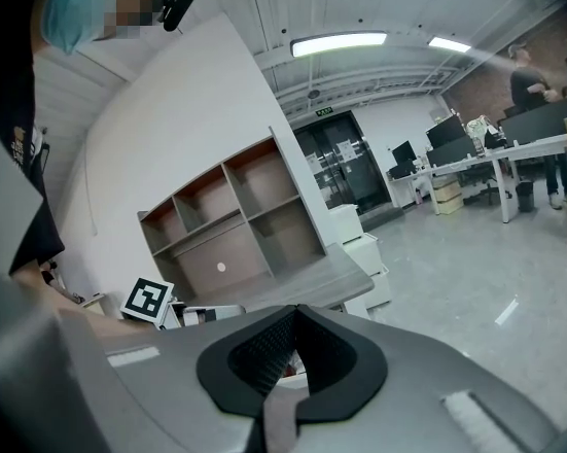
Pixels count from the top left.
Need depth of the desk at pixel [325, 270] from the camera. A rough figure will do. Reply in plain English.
The camera's distance to the desk at pixel [325, 270] comes out to 49 cm.

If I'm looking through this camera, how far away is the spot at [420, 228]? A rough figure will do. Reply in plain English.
The z-distance from the camera to the spot at [420, 228] is 179 cm.

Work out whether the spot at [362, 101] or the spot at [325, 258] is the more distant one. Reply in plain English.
Of the spot at [362, 101] and the spot at [325, 258], the camera is farther from the spot at [362, 101].

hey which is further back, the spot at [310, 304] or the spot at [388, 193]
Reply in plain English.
From the camera's viewpoint, the farther of the spot at [310, 304] and the spot at [388, 193] is the spot at [388, 193].

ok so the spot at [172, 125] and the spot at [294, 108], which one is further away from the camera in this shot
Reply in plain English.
Between the spot at [294, 108] and the spot at [172, 125], the one that lies farther from the camera is the spot at [294, 108].

